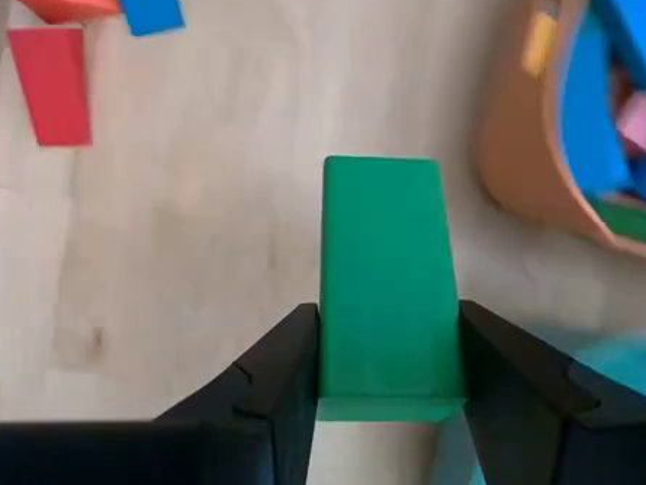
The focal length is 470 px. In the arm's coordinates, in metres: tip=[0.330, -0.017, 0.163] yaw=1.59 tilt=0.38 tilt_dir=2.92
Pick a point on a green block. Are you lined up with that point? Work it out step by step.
Green block: pixel (383, 280)
Where the gripper would land: (386, 322)
Error right in the picture ≈ -0.002 m
Error up in the picture ≈ 0.010 m
Picture right, in the arm's axes = (cos(yaw), sin(yaw)) = (cos(1.59), sin(1.59)) = (-0.019, 1.000)
Picture up, in the arm's axes = (-sin(yaw), cos(yaw)) = (-1.000, -0.019)
Move = error right · picture right + error up · picture up = -0.002 · (-0.019, 1.000) + 0.010 · (-1.000, -0.019) = (-0.010, -0.002) m
Goal = tip + move = (0.330, -0.017) + (-0.010, -0.002) = (0.320, -0.019) m
Length of the move = √((-0.010)² + (-0.002)²) = 0.010 m
Lined up (within 0.02 m)? 0.010 < 0.02, so yes
